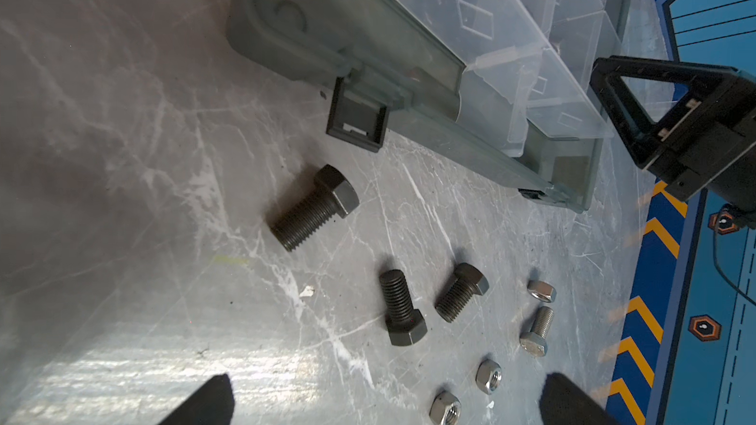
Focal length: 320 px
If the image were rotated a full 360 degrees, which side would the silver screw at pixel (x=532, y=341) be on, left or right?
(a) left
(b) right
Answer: b
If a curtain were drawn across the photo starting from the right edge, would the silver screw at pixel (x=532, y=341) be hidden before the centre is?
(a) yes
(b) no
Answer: a
